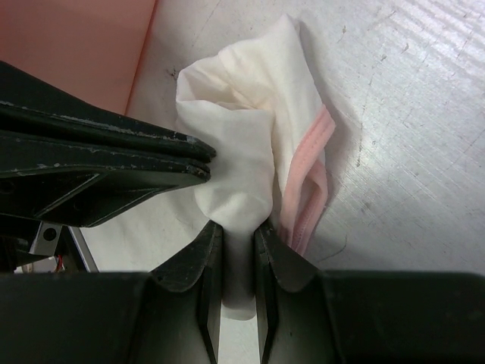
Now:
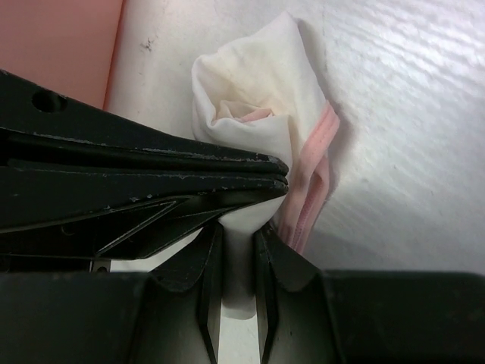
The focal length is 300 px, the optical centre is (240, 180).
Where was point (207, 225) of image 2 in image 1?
moved
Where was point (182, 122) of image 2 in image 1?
hidden
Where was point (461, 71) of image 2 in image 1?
out of view
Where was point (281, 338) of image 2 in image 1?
on the gripper
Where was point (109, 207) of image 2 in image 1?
moved
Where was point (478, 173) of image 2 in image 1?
out of view
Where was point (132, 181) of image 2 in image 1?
moved
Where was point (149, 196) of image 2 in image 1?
moved
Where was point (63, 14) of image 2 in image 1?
[88, 37]
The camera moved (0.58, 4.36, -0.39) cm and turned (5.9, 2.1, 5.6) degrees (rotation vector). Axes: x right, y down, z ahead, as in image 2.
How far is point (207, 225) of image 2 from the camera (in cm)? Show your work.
In image 1: it moved, so can't triangulate
Depth by eye ~ 12.7 cm
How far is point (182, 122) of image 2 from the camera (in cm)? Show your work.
In image 1: hidden, so can't triangulate
Depth by eye ~ 17.8 cm
